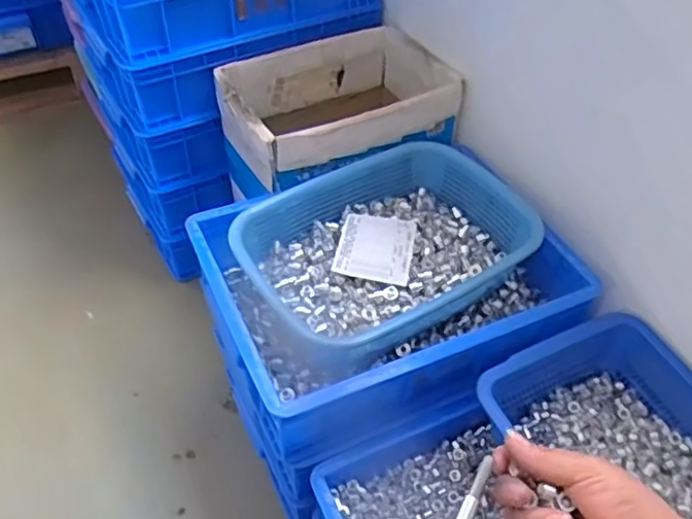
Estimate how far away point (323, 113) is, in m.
0.841
